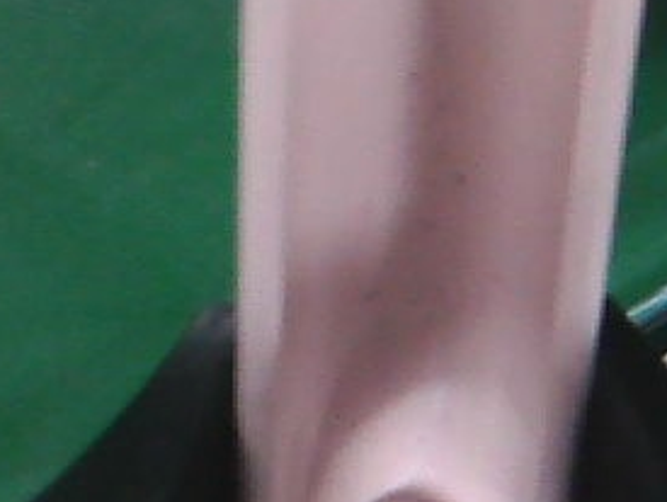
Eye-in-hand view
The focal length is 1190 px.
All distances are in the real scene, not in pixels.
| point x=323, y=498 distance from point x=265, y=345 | 0.8 in |
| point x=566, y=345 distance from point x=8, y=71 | 4.4 in |
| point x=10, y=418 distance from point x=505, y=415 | 6.4 in |
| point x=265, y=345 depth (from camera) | 4.0 in |
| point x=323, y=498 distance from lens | 3.3 in |
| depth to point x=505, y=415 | 3.7 in |
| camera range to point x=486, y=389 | 3.8 in |
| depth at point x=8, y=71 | 7.2 in |
